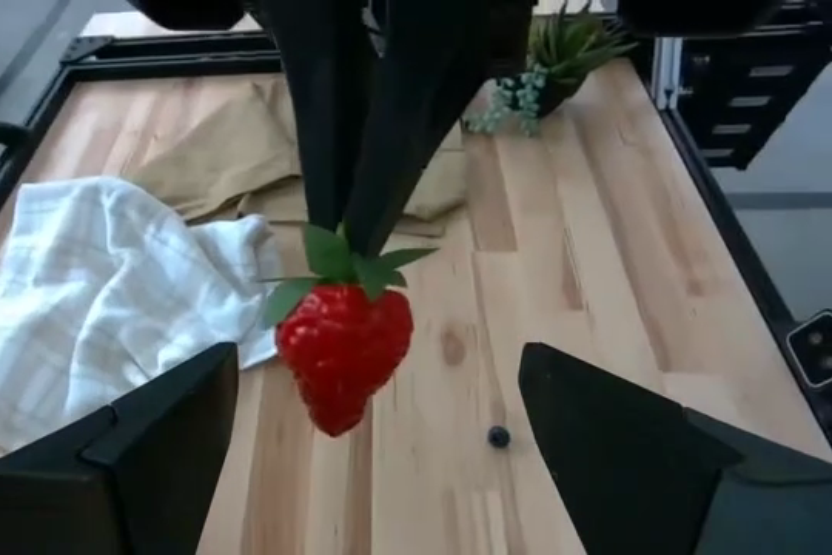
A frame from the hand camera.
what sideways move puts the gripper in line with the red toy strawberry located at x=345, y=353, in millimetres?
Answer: From here, 10 mm left.
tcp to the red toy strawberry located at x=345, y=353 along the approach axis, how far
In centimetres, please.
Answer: 1.0 cm along the approach axis.
